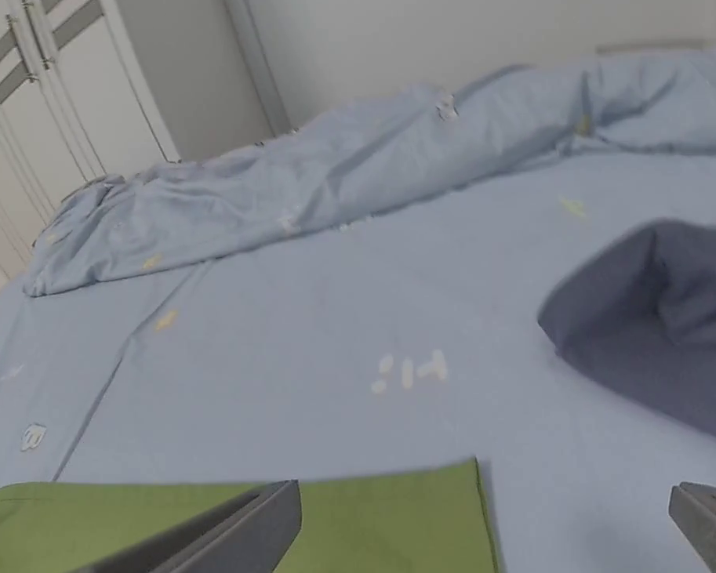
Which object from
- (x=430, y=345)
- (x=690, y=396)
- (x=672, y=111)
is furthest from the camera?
(x=672, y=111)

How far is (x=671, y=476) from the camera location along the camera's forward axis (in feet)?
0.454

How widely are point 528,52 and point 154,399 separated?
1.331m

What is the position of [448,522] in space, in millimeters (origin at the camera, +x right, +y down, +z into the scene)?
(37, 110, 169)

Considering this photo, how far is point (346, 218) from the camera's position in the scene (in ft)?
1.547

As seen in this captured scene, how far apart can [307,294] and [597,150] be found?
14.71 inches

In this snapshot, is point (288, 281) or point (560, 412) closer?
point (560, 412)

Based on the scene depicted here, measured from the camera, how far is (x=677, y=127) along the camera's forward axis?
35.1 centimetres

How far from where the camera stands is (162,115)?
1.073 metres

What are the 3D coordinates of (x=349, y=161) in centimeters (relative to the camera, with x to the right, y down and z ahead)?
(-1.4, -14.9, 48.5)

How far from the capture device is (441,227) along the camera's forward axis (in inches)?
15.34

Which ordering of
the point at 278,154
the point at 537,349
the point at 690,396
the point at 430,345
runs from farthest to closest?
the point at 278,154
the point at 430,345
the point at 537,349
the point at 690,396

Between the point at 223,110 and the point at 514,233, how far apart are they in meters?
1.232

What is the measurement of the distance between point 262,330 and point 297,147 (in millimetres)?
352

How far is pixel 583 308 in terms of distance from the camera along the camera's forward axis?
0.190 meters

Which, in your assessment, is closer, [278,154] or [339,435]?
[339,435]

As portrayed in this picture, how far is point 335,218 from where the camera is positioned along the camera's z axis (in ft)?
1.552

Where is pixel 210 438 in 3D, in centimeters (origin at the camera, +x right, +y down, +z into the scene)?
(-10.7, 10.3, 27.9)

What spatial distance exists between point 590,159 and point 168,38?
120.8cm

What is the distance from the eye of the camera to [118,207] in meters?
0.801

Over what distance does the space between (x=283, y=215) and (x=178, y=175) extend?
38.3cm

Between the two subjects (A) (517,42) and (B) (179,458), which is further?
(A) (517,42)

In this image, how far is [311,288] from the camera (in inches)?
15.13
